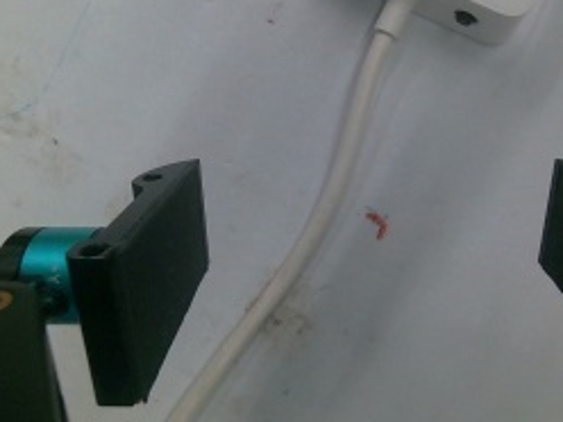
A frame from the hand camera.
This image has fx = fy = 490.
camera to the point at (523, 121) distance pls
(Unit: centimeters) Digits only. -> 18
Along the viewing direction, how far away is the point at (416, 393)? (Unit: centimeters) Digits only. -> 19
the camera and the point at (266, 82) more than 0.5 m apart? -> no
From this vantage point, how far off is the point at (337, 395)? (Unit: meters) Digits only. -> 0.20
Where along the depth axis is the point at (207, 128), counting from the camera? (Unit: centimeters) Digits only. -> 20
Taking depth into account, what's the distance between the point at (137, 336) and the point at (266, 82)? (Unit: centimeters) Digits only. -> 14
